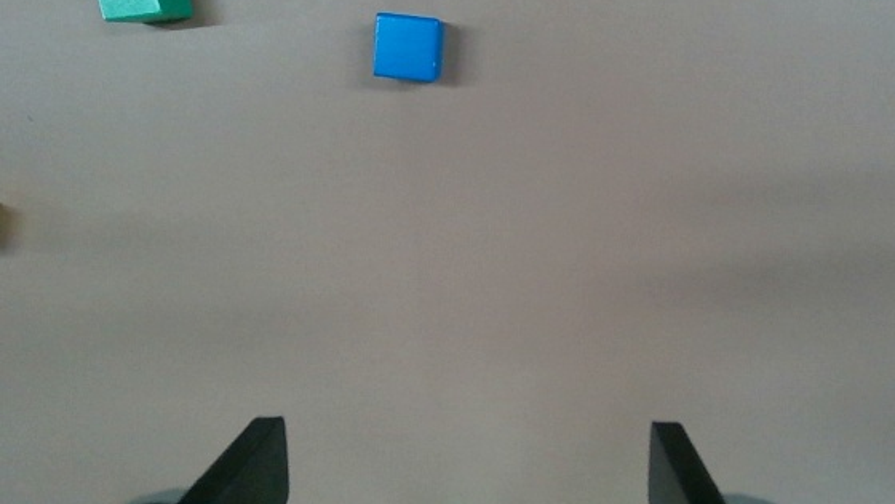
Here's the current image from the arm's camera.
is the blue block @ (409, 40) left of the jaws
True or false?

true

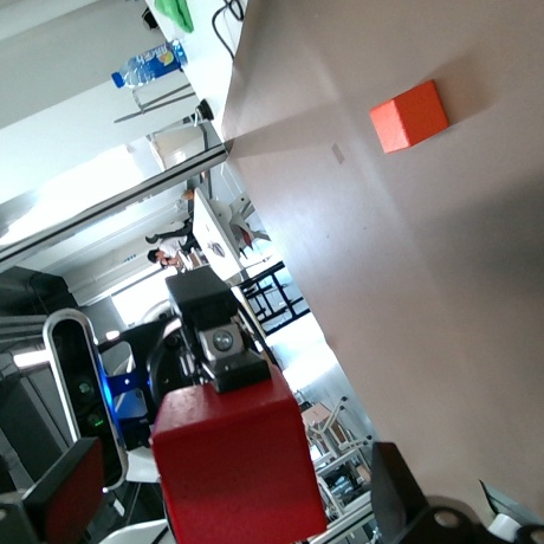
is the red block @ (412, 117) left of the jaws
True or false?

false

